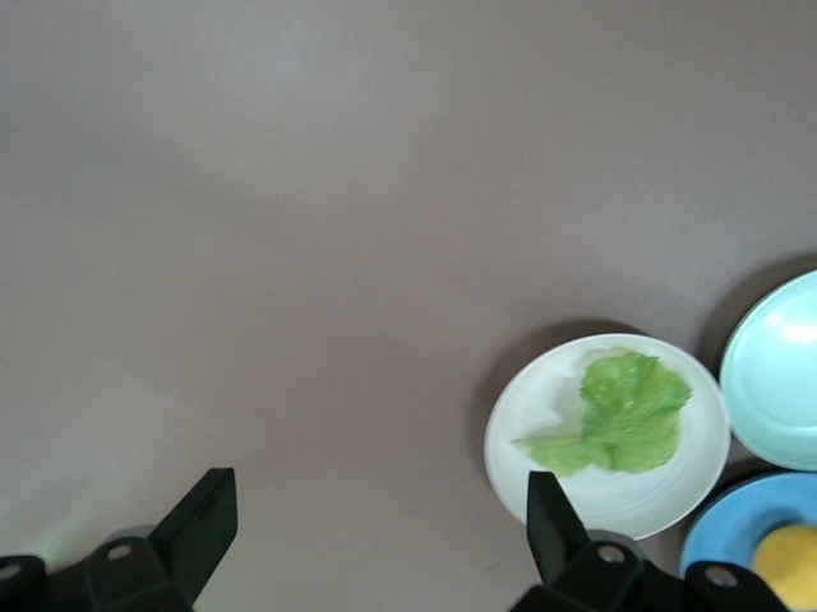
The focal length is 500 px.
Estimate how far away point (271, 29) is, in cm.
41.4
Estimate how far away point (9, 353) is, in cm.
50.9
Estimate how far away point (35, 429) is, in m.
0.531
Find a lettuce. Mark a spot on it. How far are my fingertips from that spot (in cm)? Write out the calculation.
Where the fingertips would meet: pixel (381, 498), depth ≈ 16.4 cm
Lettuce: pixel (633, 395), depth ≈ 46.1 cm
Forward = object depth - fingertip depth = 46.1 - 16.4 = 29.7 cm
Right of the fingertips ≈ 21.7 cm
Down from the fingertips ≈ 1.7 cm
Straight-line distance = √(forward² + right² + down²) = √(29.7² + 21.7² + 1.7²) = 36.8 cm
